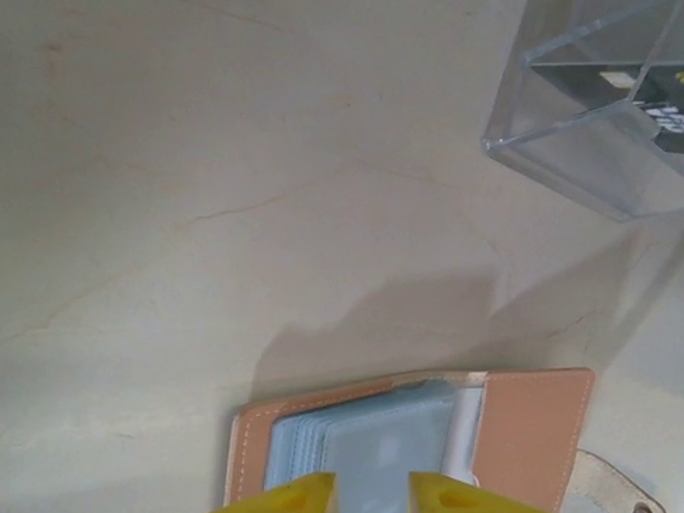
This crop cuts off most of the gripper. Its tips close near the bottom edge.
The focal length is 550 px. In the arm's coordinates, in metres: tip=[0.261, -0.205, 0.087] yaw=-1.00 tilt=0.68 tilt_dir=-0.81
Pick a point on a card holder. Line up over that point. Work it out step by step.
Card holder: pixel (531, 437)
Spot straight below the gripper: (204, 360)
Error right in the picture ~ 0.126 m
Error up in the picture ~ -0.067 m
Picture right, in the arm's axes = (cos(yaw), sin(yaw)) = (cos(-1.00), sin(-1.00)) = (0.540, -0.841)
Picture up, in the arm's axes = (-sin(yaw), cos(yaw)) = (0.841, 0.540)
Move = error right * picture right + error up * picture up = 0.126 * (0.540, -0.841) + (-0.067) * (0.841, 0.540) = (0.012, -0.142) m
Goal = tip + move = (0.261, -0.205) + (0.012, -0.142) = (0.273, -0.347) m
Distance to move = sqrt(0.012**2 + (-0.142)**2) = 0.143 m
Lined up before moving (within 0.02 m)? 0.143 >= 0.02, so no
